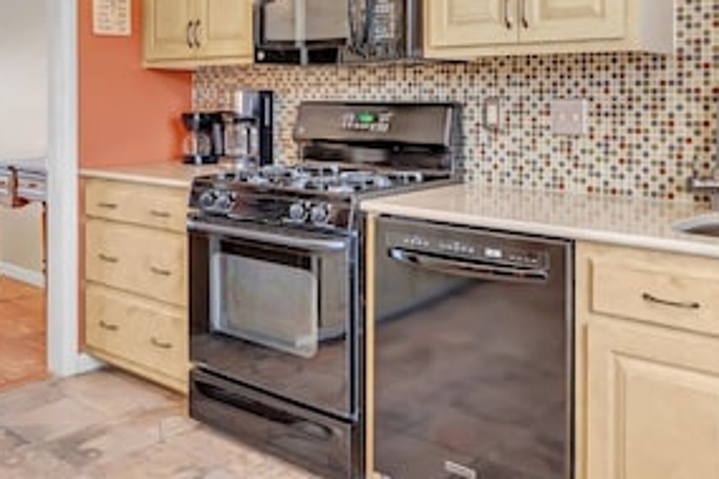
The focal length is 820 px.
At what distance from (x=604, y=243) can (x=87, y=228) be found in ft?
7.87

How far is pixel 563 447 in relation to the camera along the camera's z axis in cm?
218

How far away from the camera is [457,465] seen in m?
2.41

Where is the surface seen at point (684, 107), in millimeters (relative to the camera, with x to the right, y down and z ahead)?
(988, -408, 2473)

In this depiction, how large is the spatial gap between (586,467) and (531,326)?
0.37m

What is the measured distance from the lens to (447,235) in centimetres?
231

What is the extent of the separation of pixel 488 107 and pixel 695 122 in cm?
73

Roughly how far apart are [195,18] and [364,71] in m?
0.80

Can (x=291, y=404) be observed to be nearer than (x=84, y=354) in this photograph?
Yes

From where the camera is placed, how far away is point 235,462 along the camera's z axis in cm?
285

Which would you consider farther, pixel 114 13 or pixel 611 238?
pixel 114 13

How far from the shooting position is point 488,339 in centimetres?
228

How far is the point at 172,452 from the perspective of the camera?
2.91 meters

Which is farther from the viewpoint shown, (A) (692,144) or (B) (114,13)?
(B) (114,13)

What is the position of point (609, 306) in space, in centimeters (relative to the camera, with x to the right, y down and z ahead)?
(61, 16, 205)

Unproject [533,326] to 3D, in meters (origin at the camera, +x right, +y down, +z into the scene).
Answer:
(0.45, 0.22, 2.18)

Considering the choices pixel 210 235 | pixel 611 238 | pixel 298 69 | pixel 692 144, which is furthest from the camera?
pixel 298 69

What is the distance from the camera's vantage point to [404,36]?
2.71 metres

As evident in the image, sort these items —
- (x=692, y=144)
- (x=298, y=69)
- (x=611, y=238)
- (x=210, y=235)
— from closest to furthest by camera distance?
(x=611, y=238)
(x=692, y=144)
(x=210, y=235)
(x=298, y=69)

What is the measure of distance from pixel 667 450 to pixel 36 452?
206 cm

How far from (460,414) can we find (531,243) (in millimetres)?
558

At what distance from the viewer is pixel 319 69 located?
3.44m

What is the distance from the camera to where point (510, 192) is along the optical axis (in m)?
2.75
